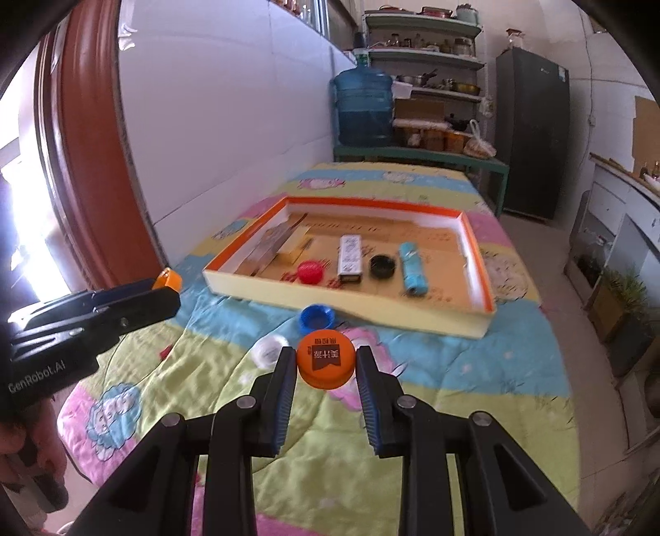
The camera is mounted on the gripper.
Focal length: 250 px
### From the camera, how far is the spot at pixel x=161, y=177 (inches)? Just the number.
11.0

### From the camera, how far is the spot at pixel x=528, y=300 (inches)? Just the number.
9.0

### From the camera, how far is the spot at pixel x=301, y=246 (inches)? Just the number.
12.5

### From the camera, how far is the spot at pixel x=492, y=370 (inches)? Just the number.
6.9

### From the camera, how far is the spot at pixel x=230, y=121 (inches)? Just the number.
15.1

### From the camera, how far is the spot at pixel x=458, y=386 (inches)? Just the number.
6.7

